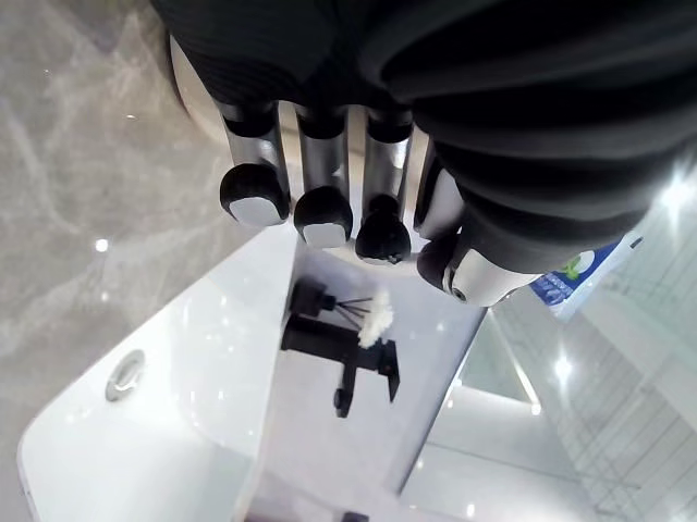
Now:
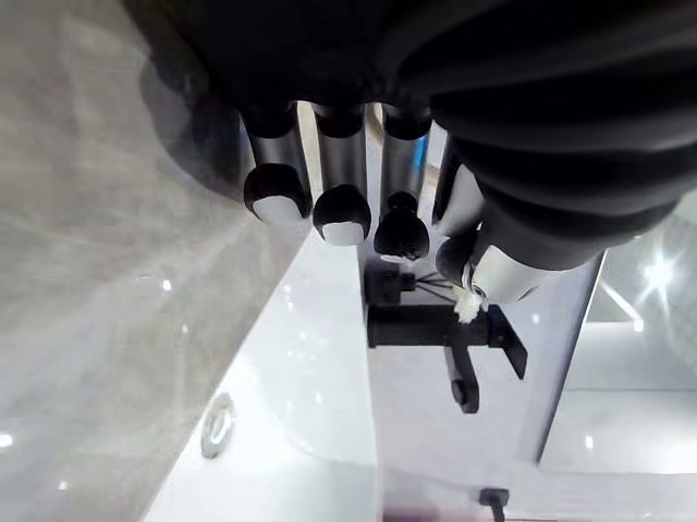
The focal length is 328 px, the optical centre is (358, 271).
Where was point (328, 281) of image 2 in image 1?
[262, 282]
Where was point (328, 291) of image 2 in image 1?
[259, 291]
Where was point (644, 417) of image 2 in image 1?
[489, 471]
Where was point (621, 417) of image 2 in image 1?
[472, 466]
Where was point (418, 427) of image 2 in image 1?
[305, 438]
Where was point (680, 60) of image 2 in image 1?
on the gripper
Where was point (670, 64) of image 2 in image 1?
on the gripper
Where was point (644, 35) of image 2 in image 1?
on the gripper
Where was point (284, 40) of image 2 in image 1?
on the gripper
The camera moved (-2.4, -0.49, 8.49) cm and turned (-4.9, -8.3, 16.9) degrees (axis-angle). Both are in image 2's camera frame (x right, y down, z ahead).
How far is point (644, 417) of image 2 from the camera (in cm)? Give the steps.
Match in image 1: (489, 471)
Lens distortion: small
With the camera's turn undone = (489, 471) rotated by (4.9, 8.3, -16.9) degrees = (592, 395)
Shift in x = 592 - 644 = -52 px
Pixels from centre = 592 - 358 = 234 px
Depth = (focal length * move right - pixels from centre * move ahead) / shift = (328 * (-2.4) - 234 * 8.49) / (-52) = (-787.2 - 1986.66) / (-52) = -2773.86 / (-52) = 53.3 cm
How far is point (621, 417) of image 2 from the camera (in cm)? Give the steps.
Match in image 1: (472, 466)
Lens distortion: small
With the camera's turn undone = (472, 466) rotated by (4.9, 8.3, -16.9) degrees = (573, 394)
Shift in x = 573 - 621 = -48 px
Pixels from centre = 573 - 358 = 215 px
Depth = (focal length * move right - pixels from centre * move ahead) / shift = (328 * (-2.4) - 215 * 8.49) / (-48) = (-787.2 - 1825.35) / (-48) = -2612.55 / (-48) = 54.4 cm
